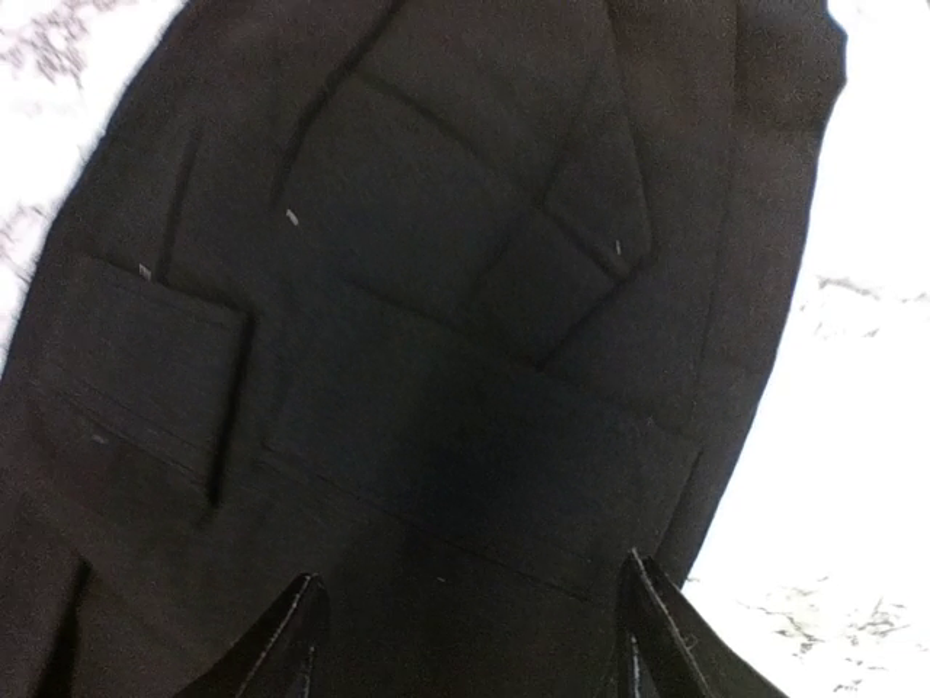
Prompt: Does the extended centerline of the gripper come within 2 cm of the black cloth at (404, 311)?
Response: no

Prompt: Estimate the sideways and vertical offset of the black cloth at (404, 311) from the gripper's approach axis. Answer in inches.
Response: left by 0.6 in, up by 1.4 in

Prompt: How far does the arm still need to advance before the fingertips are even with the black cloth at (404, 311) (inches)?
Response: 2.6 in

